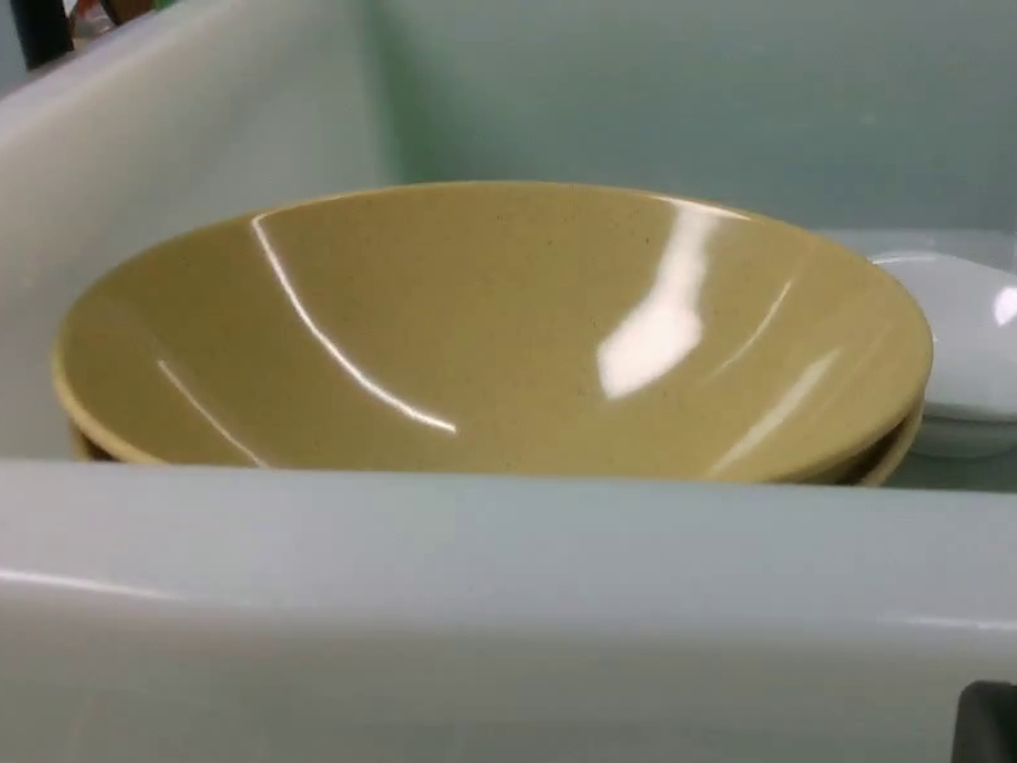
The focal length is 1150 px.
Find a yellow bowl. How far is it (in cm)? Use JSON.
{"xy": [480, 328], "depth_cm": 39.4}
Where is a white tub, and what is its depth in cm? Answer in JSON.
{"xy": [201, 695], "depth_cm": 16.0}
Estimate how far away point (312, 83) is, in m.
0.502
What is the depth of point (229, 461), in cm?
31.0
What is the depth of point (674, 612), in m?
0.147
